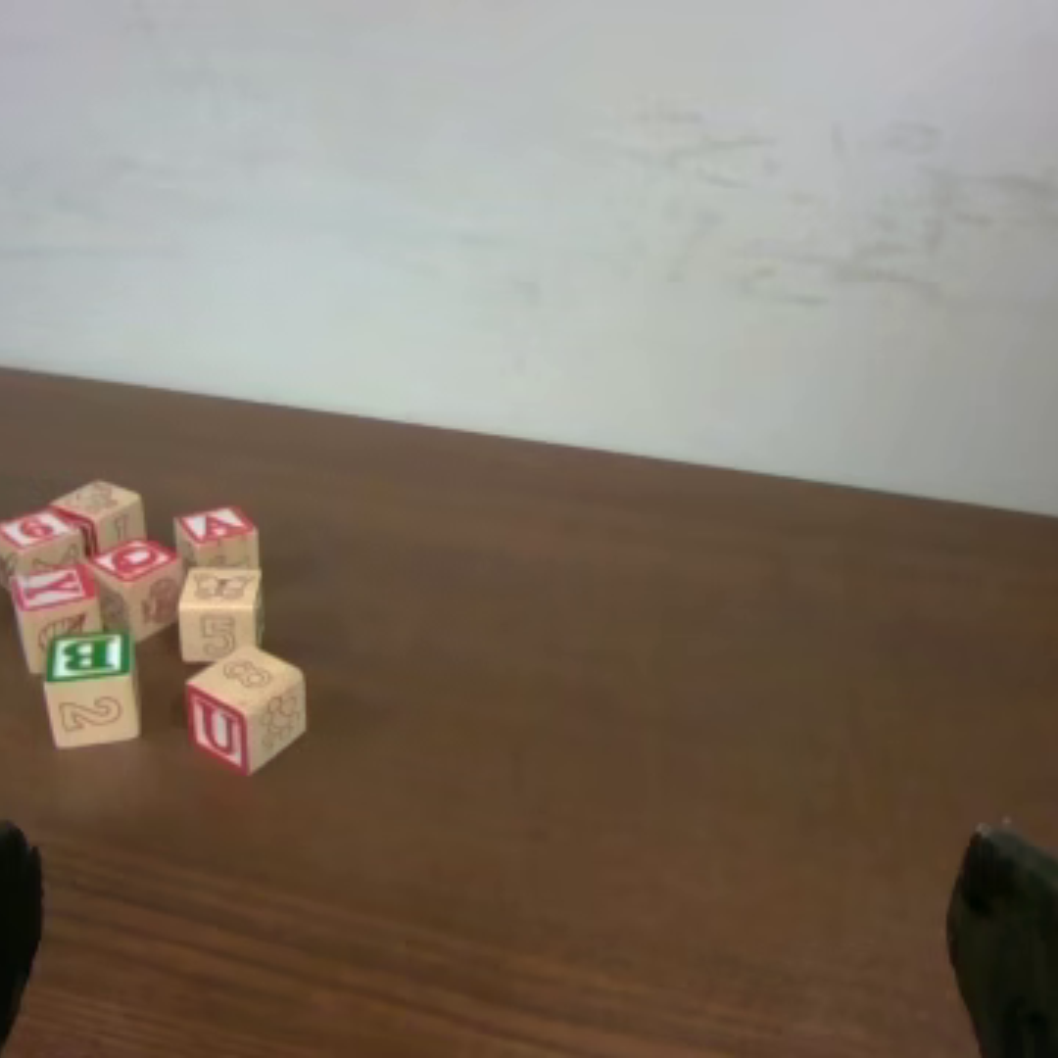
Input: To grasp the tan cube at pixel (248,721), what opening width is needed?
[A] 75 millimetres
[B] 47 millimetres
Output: [B] 47 millimetres
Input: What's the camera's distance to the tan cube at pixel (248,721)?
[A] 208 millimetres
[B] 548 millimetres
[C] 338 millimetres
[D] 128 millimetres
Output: [C] 338 millimetres
